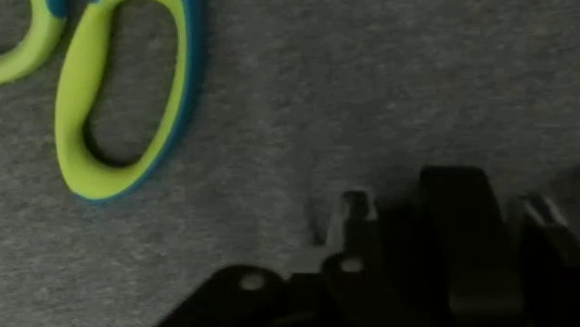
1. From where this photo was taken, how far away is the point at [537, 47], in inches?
7.4 inches
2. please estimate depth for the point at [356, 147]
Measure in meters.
0.208 meters
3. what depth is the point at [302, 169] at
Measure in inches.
8.4 inches
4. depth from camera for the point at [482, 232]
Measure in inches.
6.0 inches
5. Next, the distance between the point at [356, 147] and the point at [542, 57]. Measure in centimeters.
6.1 centimeters
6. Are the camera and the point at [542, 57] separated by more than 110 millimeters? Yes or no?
yes
